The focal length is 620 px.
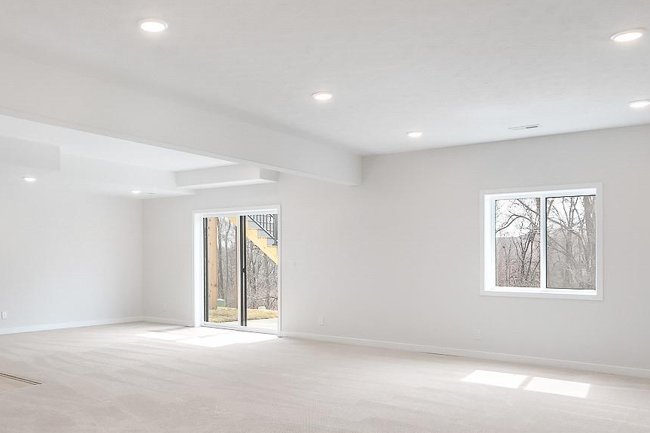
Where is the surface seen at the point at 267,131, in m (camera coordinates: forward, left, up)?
(6.21, 0.60, 0.85)

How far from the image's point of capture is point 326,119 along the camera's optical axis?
5.90 m

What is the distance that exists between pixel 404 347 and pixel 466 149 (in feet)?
8.07

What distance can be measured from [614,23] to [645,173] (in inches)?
127

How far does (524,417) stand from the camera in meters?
4.66

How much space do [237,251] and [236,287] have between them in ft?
1.94

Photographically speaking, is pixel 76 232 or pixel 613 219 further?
pixel 76 232

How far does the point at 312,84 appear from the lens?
4714 mm

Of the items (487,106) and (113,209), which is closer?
(487,106)

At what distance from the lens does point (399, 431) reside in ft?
13.6

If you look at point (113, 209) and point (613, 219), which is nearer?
point (613, 219)

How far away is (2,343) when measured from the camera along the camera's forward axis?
746 cm

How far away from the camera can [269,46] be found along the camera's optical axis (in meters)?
3.87

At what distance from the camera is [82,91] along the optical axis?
14.1ft

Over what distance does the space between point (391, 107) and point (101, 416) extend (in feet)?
11.2

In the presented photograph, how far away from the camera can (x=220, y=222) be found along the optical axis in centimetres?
1018

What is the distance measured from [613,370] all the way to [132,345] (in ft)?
17.5

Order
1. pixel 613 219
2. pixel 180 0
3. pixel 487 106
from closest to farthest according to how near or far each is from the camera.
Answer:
pixel 180 0 → pixel 487 106 → pixel 613 219

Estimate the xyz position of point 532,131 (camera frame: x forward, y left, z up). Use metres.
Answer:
(6.71, -2.05, 0.85)

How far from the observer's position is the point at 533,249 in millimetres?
7377

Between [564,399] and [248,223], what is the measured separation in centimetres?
582

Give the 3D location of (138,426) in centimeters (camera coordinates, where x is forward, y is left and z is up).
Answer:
(398, 126, -142)

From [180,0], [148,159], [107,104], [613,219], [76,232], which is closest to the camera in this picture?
[180,0]
